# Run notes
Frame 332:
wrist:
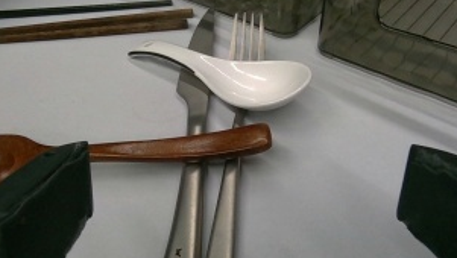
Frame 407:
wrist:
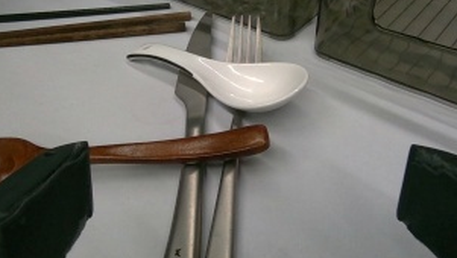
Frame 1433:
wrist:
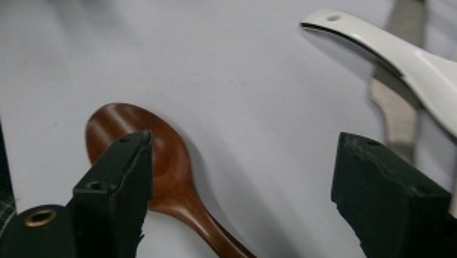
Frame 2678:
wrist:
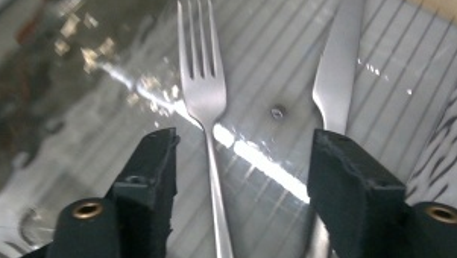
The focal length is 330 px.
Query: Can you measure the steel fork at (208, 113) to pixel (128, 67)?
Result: 5.3 cm
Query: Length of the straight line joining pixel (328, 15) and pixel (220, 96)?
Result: 8.7 cm
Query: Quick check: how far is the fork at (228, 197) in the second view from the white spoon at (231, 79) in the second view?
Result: 7.3 cm
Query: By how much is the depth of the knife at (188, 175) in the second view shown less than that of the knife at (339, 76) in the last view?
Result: 3.3 cm
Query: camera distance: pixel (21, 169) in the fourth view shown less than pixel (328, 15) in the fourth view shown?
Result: yes
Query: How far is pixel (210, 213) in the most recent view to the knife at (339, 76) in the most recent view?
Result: 10.4 cm
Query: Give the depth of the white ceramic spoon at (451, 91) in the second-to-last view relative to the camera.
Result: 13.7 cm
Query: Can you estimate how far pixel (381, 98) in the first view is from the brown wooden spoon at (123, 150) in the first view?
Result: 14.0 cm
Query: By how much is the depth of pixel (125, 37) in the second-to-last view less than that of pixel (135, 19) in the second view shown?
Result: 4.5 cm
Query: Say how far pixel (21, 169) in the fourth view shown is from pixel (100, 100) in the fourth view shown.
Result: 5.3 cm
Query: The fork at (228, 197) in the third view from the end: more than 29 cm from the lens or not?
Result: no
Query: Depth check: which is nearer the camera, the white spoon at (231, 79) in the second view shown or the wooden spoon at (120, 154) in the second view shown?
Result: the wooden spoon
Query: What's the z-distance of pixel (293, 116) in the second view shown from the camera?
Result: 18.4 cm
